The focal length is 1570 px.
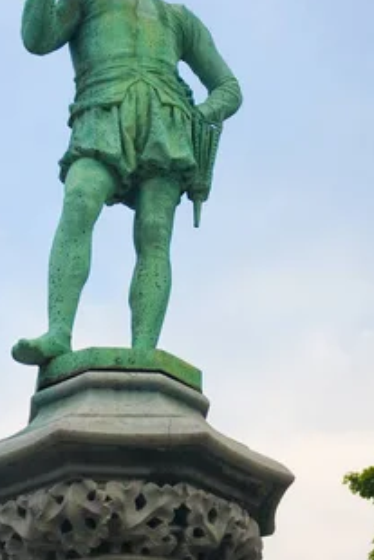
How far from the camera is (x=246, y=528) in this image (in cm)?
732

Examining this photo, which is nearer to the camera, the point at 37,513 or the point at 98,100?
the point at 37,513

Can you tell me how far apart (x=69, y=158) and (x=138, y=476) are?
2.06m

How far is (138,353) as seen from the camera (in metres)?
7.57

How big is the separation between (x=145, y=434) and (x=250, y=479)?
66cm

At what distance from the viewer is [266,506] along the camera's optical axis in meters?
7.62

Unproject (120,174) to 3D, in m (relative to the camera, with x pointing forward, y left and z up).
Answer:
(8.31, 0.35, 0.56)

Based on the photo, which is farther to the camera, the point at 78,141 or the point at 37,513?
the point at 78,141

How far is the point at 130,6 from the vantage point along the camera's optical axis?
8.82 m

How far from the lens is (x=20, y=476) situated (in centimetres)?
713

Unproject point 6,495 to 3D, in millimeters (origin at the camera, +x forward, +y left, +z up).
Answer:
(7217, 833, -995)

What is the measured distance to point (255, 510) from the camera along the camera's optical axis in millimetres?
7569

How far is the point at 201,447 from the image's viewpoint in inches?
278

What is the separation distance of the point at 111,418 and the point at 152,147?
1.83 m

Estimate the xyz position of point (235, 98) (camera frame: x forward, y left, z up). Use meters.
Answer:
(9.00, -0.28, 1.04)

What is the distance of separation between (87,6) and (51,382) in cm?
238

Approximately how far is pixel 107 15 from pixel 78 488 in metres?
3.01

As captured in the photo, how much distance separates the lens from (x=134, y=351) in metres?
7.57

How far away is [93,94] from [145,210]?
72 centimetres

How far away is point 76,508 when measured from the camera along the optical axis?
6.90 meters
